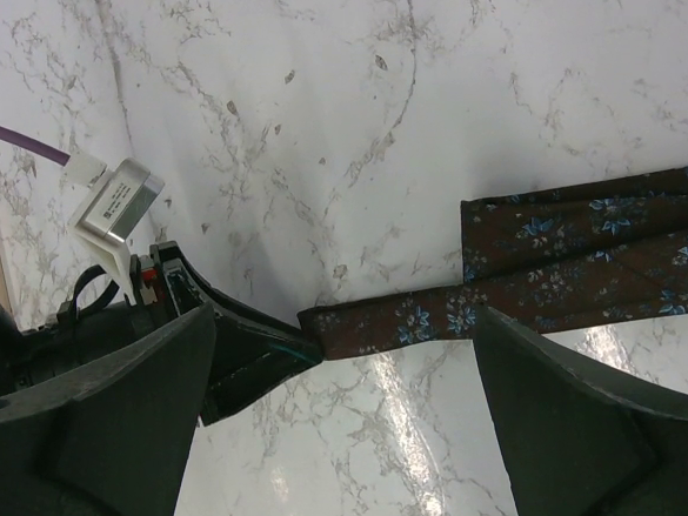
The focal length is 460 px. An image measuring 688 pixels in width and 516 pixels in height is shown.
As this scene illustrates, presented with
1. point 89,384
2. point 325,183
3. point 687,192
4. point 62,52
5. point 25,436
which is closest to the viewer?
point 25,436

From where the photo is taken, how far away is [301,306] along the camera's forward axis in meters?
0.349

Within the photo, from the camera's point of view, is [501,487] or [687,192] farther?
[501,487]

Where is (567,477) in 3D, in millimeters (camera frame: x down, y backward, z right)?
(42, -87, 43)

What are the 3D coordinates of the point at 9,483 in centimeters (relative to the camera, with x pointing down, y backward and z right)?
(3.0, -6.1, -4.4)

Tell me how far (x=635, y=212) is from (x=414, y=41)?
179 millimetres

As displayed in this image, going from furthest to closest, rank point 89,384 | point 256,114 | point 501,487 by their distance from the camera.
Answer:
1. point 256,114
2. point 501,487
3. point 89,384

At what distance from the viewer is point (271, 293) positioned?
0.360m

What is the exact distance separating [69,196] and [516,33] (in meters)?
0.421

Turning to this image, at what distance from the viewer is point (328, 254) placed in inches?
13.38

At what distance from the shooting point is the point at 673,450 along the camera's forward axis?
0.059m

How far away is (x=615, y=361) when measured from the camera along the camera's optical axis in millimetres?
268

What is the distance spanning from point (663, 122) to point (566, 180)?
0.194 feet

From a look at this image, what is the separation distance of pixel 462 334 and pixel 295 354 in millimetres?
108

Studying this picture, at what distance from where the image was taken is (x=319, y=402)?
1.130ft

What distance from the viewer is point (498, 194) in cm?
29.3

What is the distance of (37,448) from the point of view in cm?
6.6

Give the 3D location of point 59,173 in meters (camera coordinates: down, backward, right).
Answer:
(-0.084, -0.456, -0.284)

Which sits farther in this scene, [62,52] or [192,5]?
[62,52]

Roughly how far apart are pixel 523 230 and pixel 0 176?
532 millimetres

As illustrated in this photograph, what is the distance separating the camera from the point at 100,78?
43.3 centimetres

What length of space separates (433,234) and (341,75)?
0.443ft

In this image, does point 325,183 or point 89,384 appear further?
point 325,183
